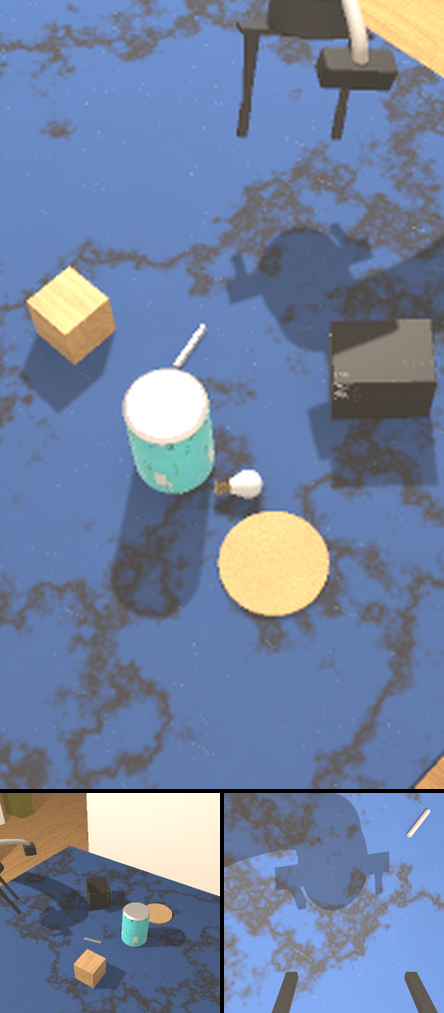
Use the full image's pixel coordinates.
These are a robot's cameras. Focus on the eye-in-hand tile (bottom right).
1. remaining gripper advance to the driver bit? Report lengths in mm.
169 millimetres
2. What vertical jog, in the gripper's frame, puts the fingertips in line with the driver bit? Report lengths in mm.
115 millimetres up
3. Side offset from my fingertips to the driver bit? Report lengths in mm.
106 millimetres to the right
